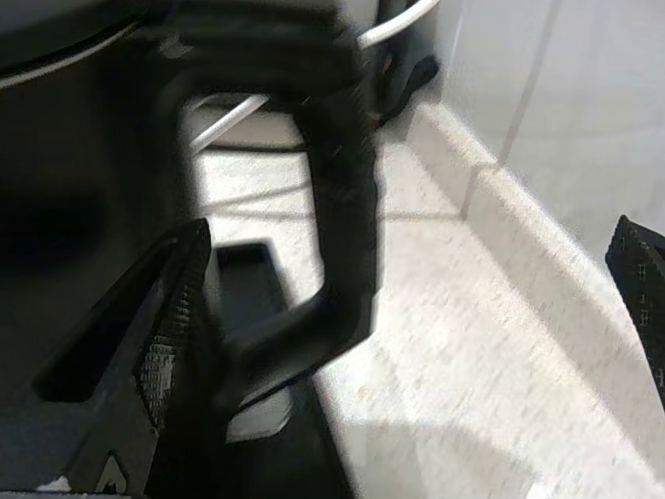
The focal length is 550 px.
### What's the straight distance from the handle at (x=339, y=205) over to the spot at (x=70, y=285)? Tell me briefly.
Around 73 millimeters, point to point.

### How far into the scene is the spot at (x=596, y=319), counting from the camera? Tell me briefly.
I'd estimate 281 millimeters.

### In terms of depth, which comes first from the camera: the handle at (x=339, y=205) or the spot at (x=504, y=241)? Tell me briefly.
The handle at (x=339, y=205) is the nearer one.

